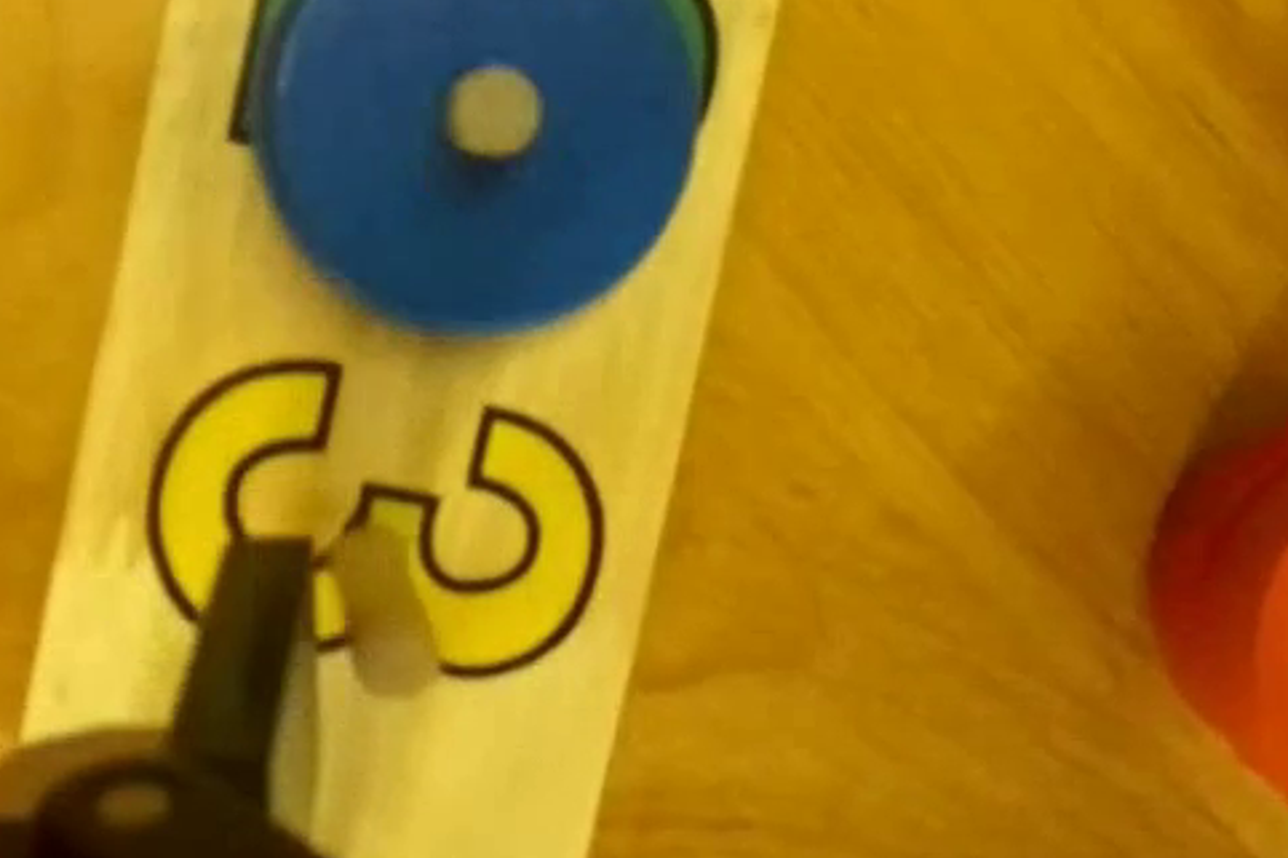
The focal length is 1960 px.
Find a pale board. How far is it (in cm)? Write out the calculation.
Pixel: (527, 426)
Endpoints: (159, 63), (734, 186)
Span in the image = sqrt((734 - 159)^2 + (186 - 63)^2) = 588 px
Actual span ≈ 5.3 cm
Depth = focal length * actual span / span in the image = 1960 * 5.3 / 588 = 17.7 cm
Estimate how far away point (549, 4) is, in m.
0.16
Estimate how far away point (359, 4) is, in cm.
16.0
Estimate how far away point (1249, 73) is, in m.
0.20
